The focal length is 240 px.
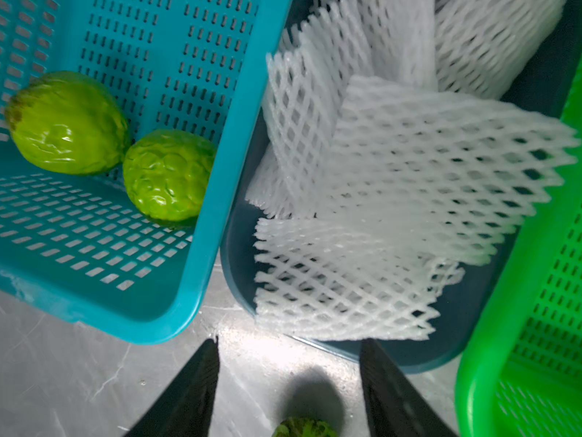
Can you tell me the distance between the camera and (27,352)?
256 mm

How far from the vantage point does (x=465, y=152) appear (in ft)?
0.41

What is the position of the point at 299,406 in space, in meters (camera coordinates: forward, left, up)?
(0.233, -0.008, -0.164)

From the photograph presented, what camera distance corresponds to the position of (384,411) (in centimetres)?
7.1

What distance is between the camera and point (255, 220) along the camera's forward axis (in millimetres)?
173

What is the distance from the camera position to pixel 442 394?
0.722ft

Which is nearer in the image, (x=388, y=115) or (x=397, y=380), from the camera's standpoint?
(x=397, y=380)

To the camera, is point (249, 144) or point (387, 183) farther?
point (387, 183)

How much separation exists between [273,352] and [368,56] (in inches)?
9.01

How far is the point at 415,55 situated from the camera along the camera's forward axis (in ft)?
0.41

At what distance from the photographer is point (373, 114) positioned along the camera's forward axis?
0.13 metres

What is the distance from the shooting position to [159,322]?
0.12m

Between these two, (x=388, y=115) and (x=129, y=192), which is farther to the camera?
(x=129, y=192)

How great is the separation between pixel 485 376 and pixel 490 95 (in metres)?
0.14

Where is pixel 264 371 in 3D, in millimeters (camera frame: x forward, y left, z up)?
(233, 25, -135)

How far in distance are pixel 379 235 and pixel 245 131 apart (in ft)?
0.31

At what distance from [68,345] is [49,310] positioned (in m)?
0.18

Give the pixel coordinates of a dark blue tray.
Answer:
[465, 332]
